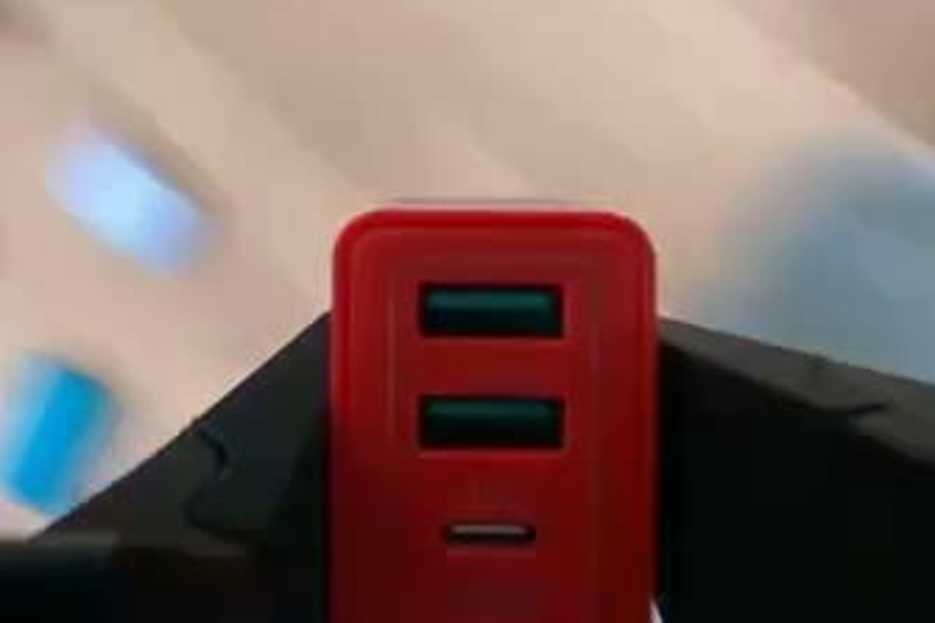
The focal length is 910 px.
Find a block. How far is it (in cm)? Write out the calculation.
Location: (62, 409)
Edges: (25, 505), (78, 369)
Size in the image = √((78 - 25)² + (505 - 369)²) = 146 px
True size ≈ 6.8 cm
Distance = focal length · true size / size in the image = 910 · 6.8 / 146 = 42.4 cm
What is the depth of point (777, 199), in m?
0.304
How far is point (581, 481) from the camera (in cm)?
7.6
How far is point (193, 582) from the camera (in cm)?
4.6
